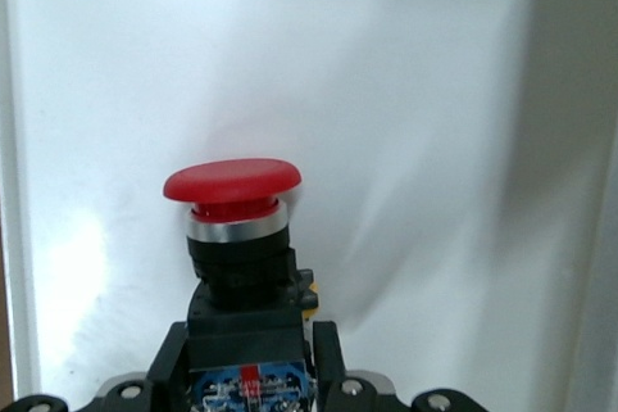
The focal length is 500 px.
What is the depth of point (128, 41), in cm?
20.6
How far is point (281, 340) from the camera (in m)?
0.141
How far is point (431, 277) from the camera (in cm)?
22.7
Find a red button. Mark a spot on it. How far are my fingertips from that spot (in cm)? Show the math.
Where the fingertips would meet: pixel (253, 348), depth ~ 16.4 cm
Red button: pixel (232, 186), depth ~ 14.9 cm
Ahead = object depth - fingertip depth = 14.9 - 16.4 = -1.5 cm
Right of the fingertips ~ -0.5 cm
Down from the fingertips ~ -5.4 cm
Straight-line distance = sqrt(ahead**2 + right**2 + down**2) = sqrt((-1.5)**2 + (-0.5)**2 + (-5.4)**2) = 5.6 cm
